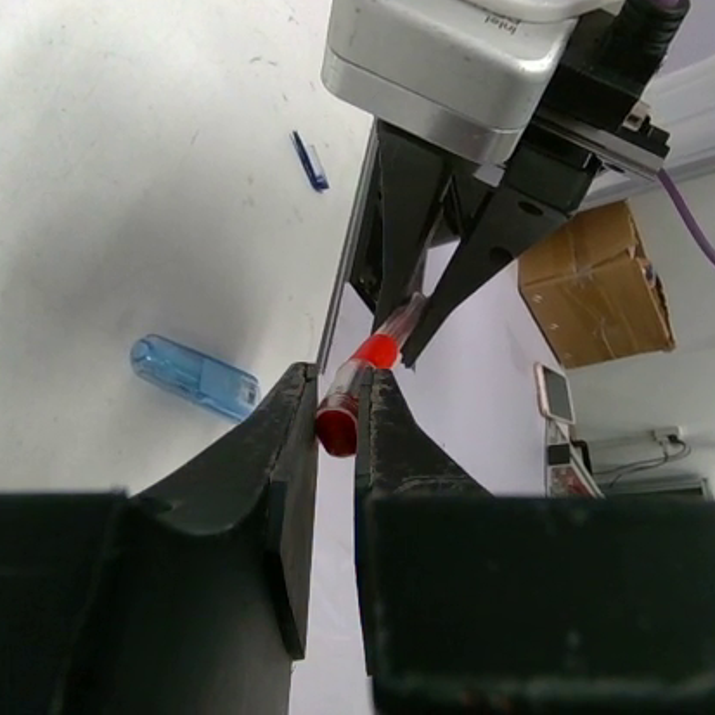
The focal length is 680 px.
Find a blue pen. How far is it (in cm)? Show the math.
Location: (173, 367)
Edge pixels: (185, 397), (204, 354)
Apparent span = sqrt((204 - 185)**2 + (397 - 354)**2) = 47 px
Physical span ~ 2.4 cm
Distance = focal length * physical span / apparent span = 680 * 2.4 / 47 = 34.7 cm
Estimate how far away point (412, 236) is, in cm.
22.1
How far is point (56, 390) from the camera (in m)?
0.286
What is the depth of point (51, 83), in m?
0.321
